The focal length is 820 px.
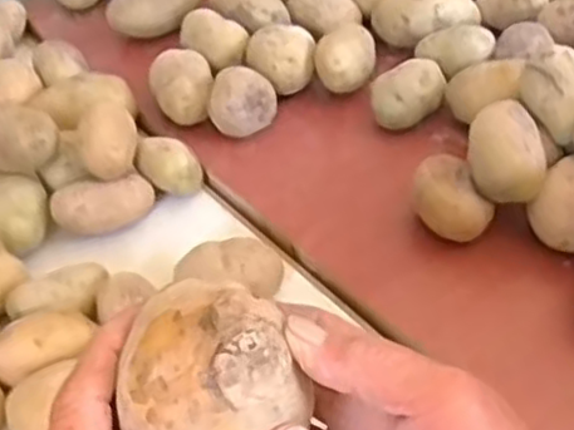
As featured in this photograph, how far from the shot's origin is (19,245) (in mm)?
638

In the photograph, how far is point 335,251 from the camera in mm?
607

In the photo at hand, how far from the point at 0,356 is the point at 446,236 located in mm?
309

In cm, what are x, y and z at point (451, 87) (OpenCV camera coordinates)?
(13.8, -10.4, 68.4)

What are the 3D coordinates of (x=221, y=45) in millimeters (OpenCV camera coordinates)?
(-51, -141, 740)

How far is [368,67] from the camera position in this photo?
0.708 meters

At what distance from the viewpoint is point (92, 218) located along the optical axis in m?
0.643

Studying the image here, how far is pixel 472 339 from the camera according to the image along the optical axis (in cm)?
54.3

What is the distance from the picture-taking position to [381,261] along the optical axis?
59.7cm

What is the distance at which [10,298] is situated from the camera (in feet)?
1.937

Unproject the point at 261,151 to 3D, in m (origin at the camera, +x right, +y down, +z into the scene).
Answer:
(-0.017, -0.050, 0.697)

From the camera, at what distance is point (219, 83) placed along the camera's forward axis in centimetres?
68.9

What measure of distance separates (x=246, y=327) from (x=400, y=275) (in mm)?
304

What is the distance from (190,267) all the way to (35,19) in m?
0.385

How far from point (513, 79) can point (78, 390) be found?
46.0 cm

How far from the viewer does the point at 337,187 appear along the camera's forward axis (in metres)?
0.649
